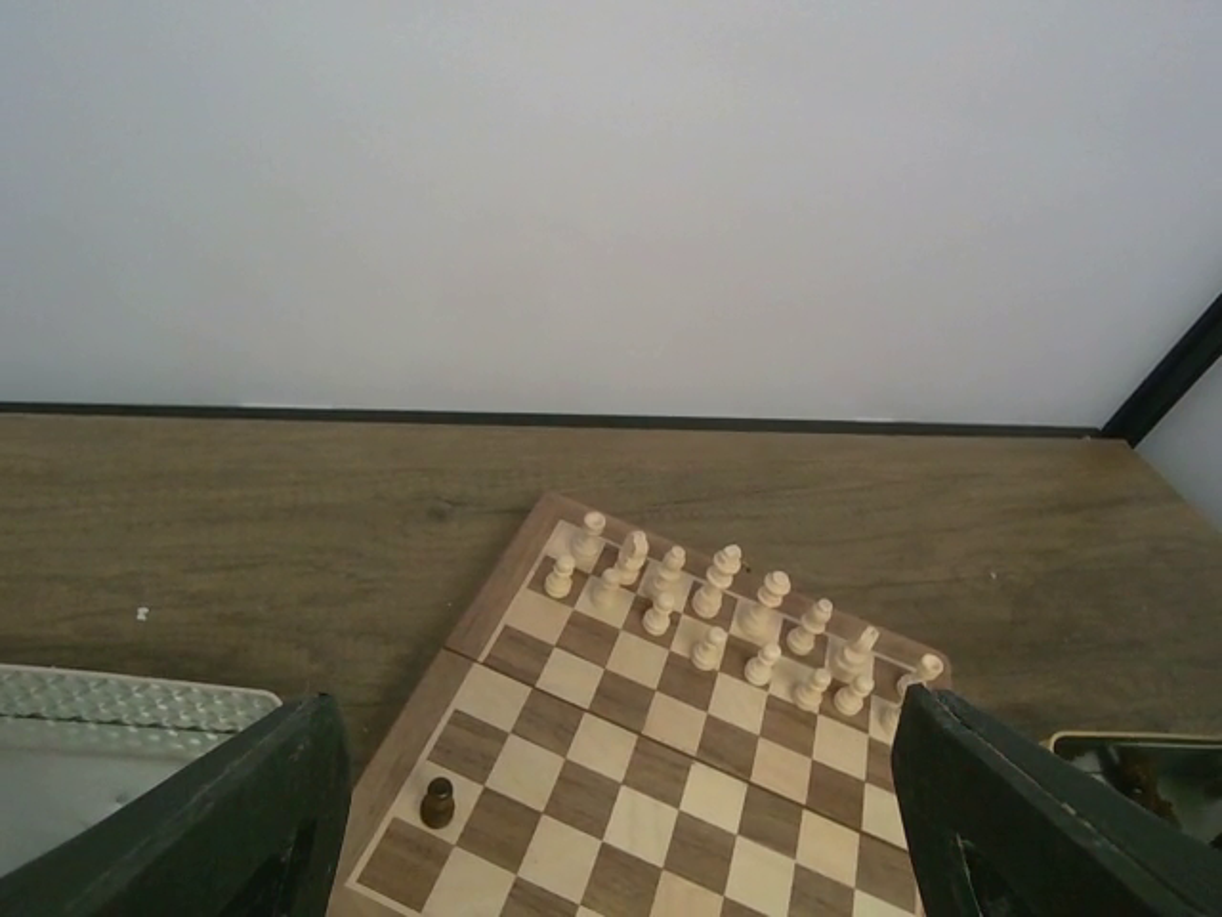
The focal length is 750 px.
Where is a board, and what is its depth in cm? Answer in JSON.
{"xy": [631, 782], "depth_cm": 37.3}
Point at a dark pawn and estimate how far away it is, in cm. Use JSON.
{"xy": [440, 801], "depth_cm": 32.7}
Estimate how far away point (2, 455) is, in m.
0.459
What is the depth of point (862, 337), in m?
0.664
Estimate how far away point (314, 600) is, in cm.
43.6
